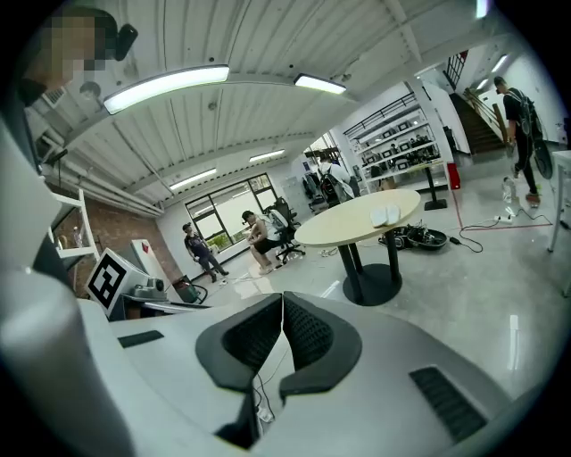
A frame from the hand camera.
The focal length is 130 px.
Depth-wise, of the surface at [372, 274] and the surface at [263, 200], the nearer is the surface at [372, 274].
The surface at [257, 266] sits 3.00 metres from the camera.
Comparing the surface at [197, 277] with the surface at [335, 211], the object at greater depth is the surface at [197, 277].
